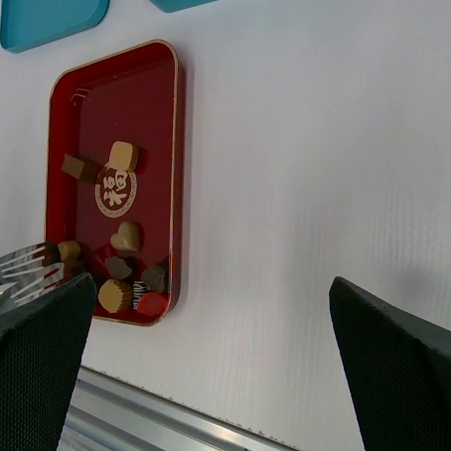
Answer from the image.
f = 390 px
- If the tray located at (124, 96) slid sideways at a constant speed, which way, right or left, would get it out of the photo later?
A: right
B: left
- A
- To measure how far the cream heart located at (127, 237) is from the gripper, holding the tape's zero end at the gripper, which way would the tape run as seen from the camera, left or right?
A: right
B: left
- B
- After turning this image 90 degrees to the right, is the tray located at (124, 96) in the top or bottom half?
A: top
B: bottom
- A
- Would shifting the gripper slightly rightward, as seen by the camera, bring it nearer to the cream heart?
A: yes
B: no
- B
